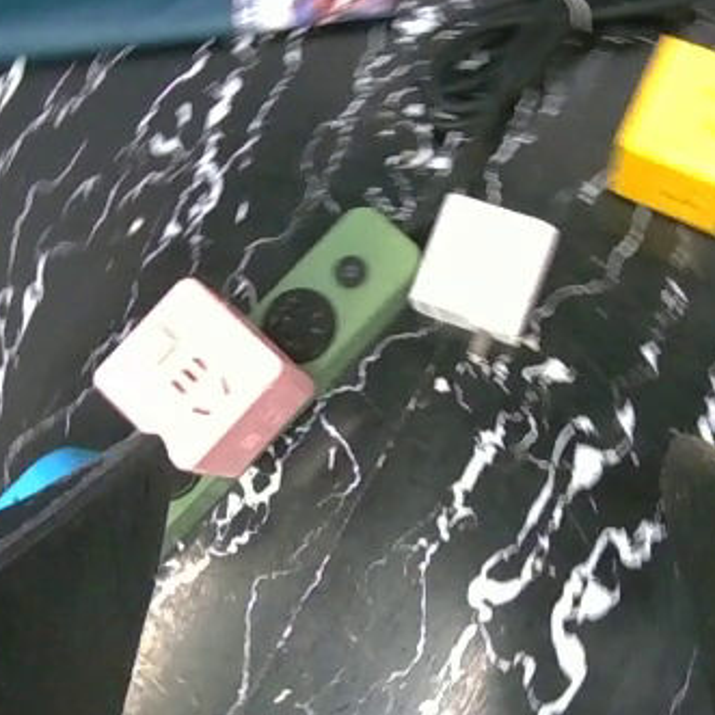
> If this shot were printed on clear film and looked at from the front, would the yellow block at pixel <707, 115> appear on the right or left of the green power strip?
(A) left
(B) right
B
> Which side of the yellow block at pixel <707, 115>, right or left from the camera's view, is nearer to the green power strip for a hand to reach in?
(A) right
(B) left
B
